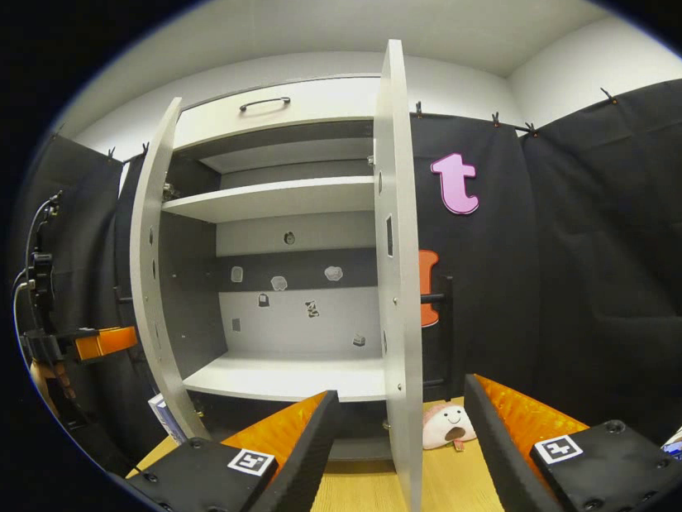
(1) How far away does pixel (368, 145) sit from the point where this was shot?
(A) 28 cm
(B) 61 cm
(C) 13 cm
Solution: B
(2) How far away does pixel (503, 141) sit from the point where this was shot?
(A) 58 cm
(B) 91 cm
(C) 37 cm
Solution: B
(3) How far away does pixel (413, 316) sit from the point where this was shot?
(A) 29 cm
(B) 43 cm
(C) 19 cm
Solution: C
(4) How far away does pixel (466, 163) sit from the point where this was shot?
(A) 157 cm
(B) 91 cm
Solution: B
(5) How far away does pixel (512, 363) sit from the point where this was shot?
(A) 40 cm
(B) 81 cm
(C) 57 cm
Solution: B
